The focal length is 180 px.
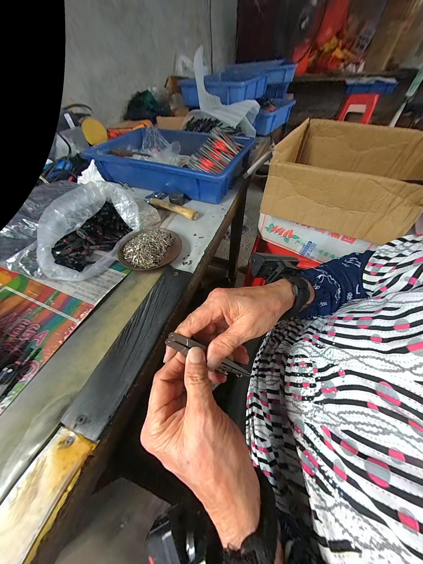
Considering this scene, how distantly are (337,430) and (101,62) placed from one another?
1110mm

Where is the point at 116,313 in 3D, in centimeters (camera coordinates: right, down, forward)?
(-14.3, 4.8, 26.8)

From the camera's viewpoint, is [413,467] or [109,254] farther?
[109,254]

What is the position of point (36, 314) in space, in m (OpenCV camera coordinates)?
(-0.267, 0.050, 0.271)

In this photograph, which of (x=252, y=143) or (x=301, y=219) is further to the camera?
(x=252, y=143)

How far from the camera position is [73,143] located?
19.67 inches

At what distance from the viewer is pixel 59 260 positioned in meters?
0.319

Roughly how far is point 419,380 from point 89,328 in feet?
1.144

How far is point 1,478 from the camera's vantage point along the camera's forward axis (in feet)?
0.533

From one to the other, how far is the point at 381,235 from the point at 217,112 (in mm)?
647

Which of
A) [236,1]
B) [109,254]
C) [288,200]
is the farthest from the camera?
[236,1]

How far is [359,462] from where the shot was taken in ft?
0.428

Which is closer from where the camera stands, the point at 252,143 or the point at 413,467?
the point at 413,467

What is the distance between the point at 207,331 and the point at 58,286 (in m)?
0.281

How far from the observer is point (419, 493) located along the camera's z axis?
4.13 inches

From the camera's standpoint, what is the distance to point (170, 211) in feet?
1.395

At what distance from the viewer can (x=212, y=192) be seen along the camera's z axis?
44.6 cm

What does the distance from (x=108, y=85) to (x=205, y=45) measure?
967 mm

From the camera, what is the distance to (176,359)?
17.1 cm

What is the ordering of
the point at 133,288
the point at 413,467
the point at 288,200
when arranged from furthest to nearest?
the point at 288,200 → the point at 133,288 → the point at 413,467

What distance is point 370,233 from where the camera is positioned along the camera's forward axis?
0.350 metres

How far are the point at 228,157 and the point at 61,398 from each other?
1.971ft

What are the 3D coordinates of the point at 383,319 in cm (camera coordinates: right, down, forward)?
(16.4, 3.6, 16.9)
